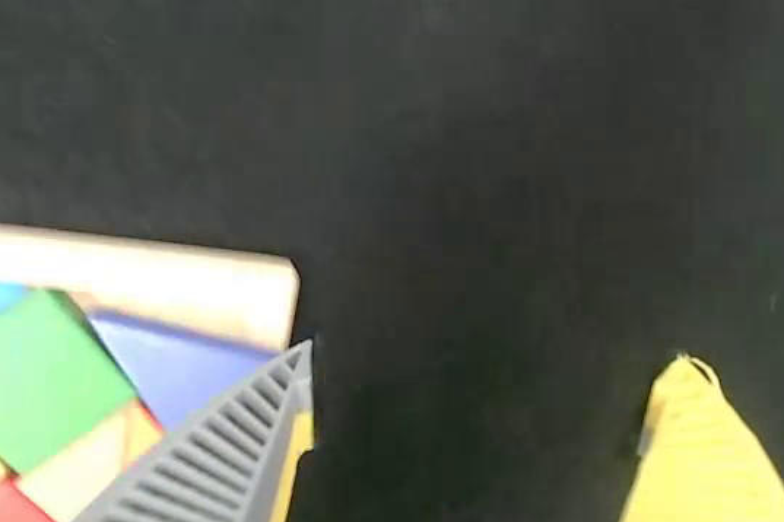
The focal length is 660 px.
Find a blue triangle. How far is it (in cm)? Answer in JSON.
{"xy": [175, 366], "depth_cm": 15.7}
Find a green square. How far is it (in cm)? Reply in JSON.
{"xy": [29, 384], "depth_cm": 15.0}
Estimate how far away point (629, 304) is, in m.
0.175
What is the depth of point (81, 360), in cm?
15.2
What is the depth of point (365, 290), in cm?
16.2
